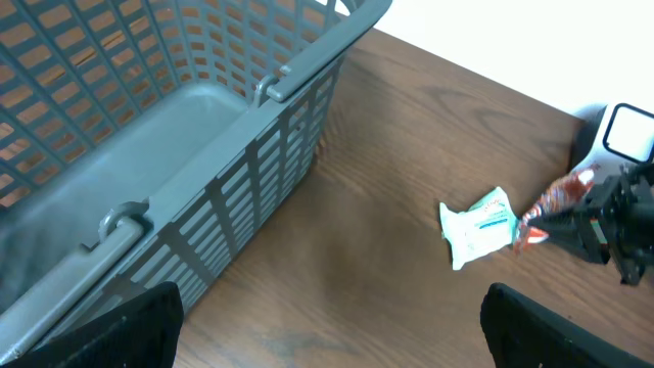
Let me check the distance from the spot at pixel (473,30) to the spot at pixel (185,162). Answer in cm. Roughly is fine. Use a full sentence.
The spot at pixel (473,30) and the spot at pixel (185,162) are 52 centimetres apart.
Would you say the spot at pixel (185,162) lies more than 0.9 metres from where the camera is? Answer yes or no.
no
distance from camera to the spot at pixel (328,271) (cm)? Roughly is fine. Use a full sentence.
The distance from the camera to the spot at pixel (328,271) is 42 centimetres.
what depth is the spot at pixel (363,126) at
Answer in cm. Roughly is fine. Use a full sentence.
The camera is separated from the spot at pixel (363,126) by 53 centimetres.
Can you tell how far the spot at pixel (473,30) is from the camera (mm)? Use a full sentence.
The estimated depth of the spot at pixel (473,30) from the camera is 571 millimetres.
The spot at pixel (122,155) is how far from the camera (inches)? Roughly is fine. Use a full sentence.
The range from the camera to the spot at pixel (122,155) is 17 inches.
